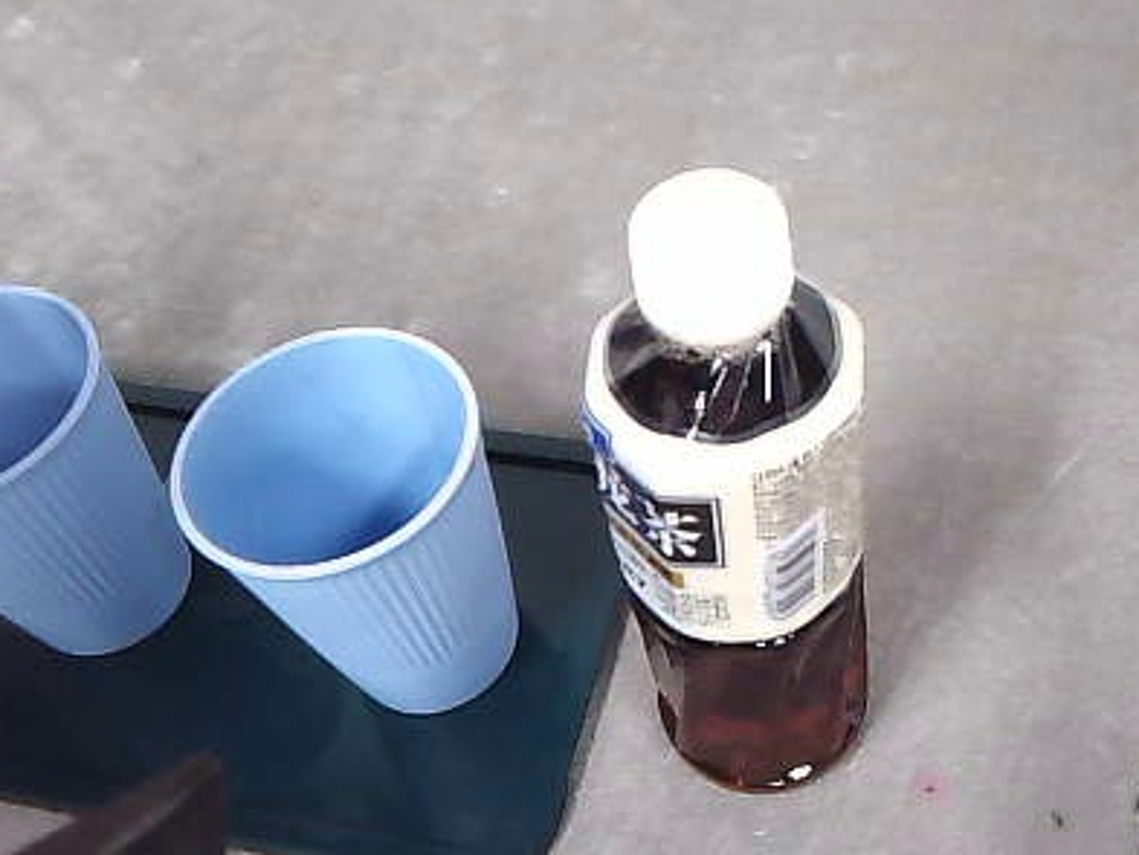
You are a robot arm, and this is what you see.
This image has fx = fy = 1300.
the dark liquid at (766,714) camera range (cm):
35.4
the dark liquid at (766,714) to the bottle at (723,381) straight line (cm):
12.8
the bottle aperture needed (cm):
5.7
the white cap at (708,236) width (cm):
3.0
